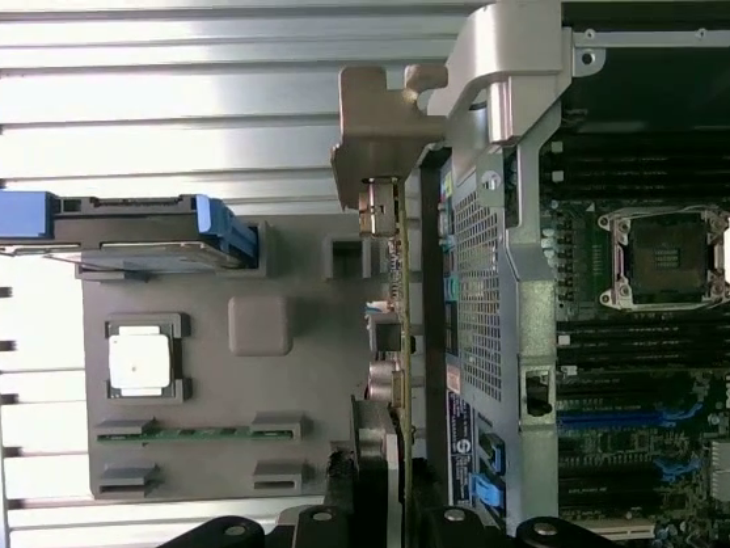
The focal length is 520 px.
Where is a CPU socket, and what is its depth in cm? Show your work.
Location: (666, 248)
Opposite edges: (613, 259), (724, 257)
Span in the image = sqrt((724 - 613)**2 + (259 - 257)**2) = 111 px
Real span ~ 8.2 cm
Distance = focal length * real span / span in the image = 520 * 8.2 / 111 = 38.4 cm
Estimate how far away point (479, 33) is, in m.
0.225
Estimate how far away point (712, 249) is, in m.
0.374
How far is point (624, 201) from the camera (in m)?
0.374
